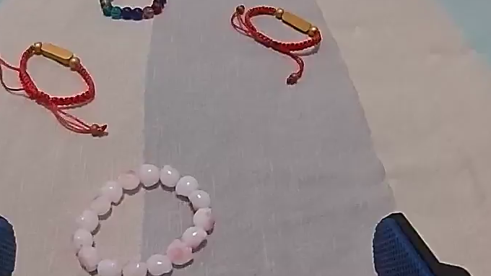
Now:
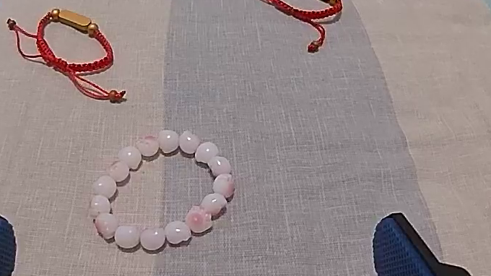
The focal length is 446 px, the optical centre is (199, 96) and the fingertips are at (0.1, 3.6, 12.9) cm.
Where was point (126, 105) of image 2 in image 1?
[107, 140]
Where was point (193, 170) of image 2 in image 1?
[174, 204]
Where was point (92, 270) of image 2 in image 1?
out of view
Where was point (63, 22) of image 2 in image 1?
[46, 54]
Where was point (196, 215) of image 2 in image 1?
[177, 248]
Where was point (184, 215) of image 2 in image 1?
[165, 248]
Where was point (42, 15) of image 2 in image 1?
[25, 48]
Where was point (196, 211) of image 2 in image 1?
[177, 244]
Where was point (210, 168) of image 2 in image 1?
[190, 202]
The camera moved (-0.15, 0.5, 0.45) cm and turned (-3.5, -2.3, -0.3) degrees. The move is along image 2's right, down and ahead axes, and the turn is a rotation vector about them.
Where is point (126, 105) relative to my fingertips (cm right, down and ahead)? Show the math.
Match in image 1: (107, 140)
Lens distortion: small
Corrected for the turn = (107, 140) rotated by (3.5, 2.3, 0.3) degrees = (126, 112)
Shift in y = 112 - 105 = 7 px, too small to triangulate
Depth by eye ≈ 26.9 cm
Right of the camera = (x - centre x) · depth / focal length = (126 - 199) · 26.9 / 446 = -4.4 cm
Down from the camera = (y - centre y) · depth / focal length = (105 - 96) · 26.9 / 446 = 0.5 cm
Offset = (right, down, depth) - fingertips = (-4.4, 0.5, 26.9) - (0.1, 3.6, 12.9) = (-4.5, -3.1, 14.0) cm
Is that point where the fingertips would close? no
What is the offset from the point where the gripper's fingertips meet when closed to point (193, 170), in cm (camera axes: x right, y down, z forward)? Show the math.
Match in image 1: (174, 204)
Lens distortion: small
Corrected for the turn = (174, 204) rotated by (3.5, 2.3, 0.3) degrees = (192, 175)
Shift in y = 175 - 170 = 5 px, too small to triangulate
Depth by eye ≈ 23.8 cm
Right of the camera = (x - centre x) · depth / focal length = (193 - 199) · 23.8 / 446 = -0.3 cm
Down from the camera = (y - centre y) · depth / focal length = (170 - 96) · 23.8 / 446 = 3.9 cm
Offset = (right, down, depth) - fingertips = (-0.3, 3.9, 23.8) - (0.1, 3.6, 12.9) = (-0.4, 0.3, 10.9) cm
Is that point where the fingertips would close? no
